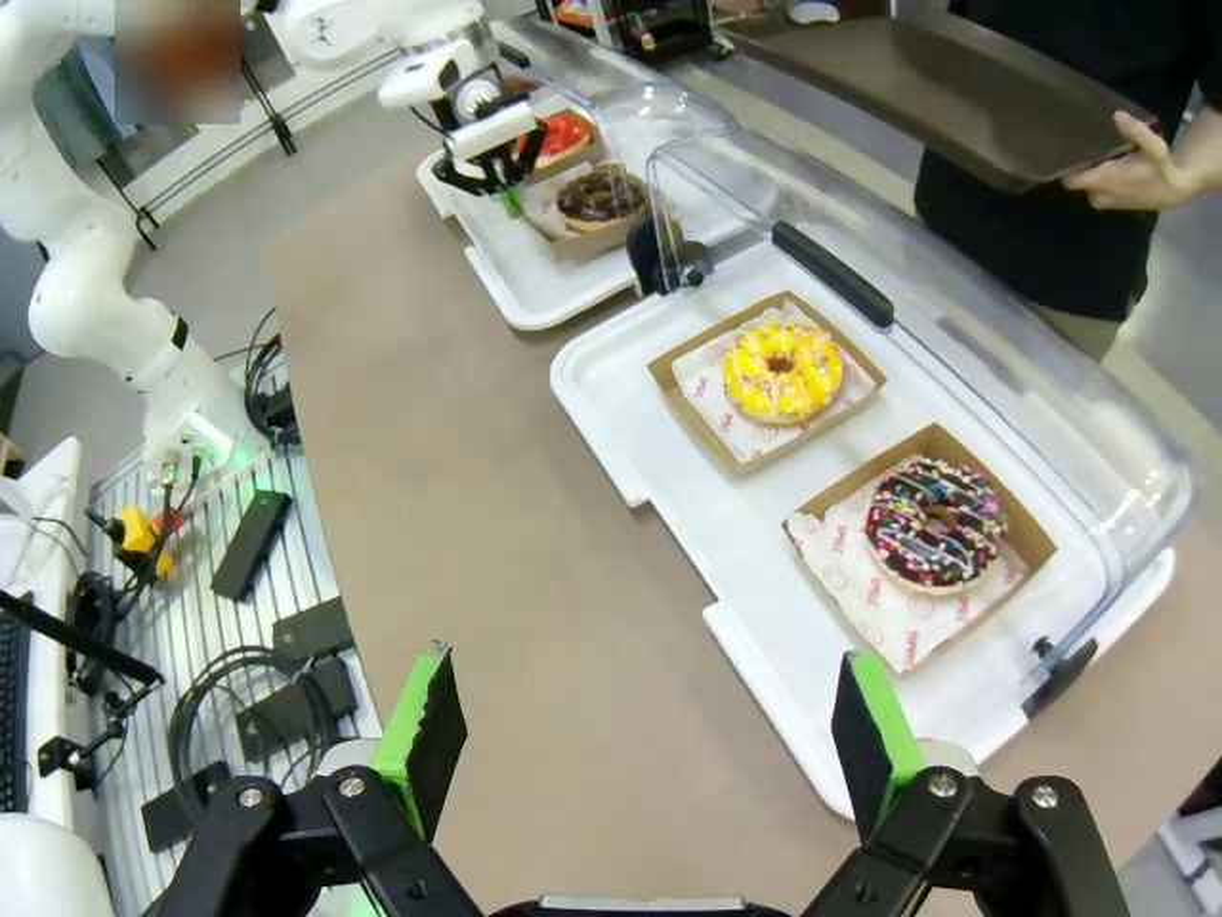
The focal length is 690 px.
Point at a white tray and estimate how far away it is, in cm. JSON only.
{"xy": [783, 635], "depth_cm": 43.8}
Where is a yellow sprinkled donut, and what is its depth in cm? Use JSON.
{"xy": [783, 367], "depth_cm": 52.6}
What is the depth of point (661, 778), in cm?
40.9
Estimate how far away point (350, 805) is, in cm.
8.7
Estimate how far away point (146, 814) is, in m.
0.605
